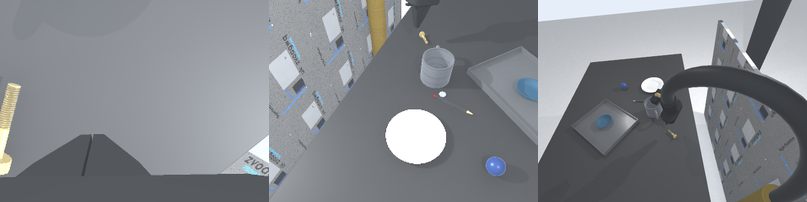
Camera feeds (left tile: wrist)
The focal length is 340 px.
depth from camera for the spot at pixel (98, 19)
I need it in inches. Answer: 8 inches
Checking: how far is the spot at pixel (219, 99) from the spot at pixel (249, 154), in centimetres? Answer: 47 centimetres
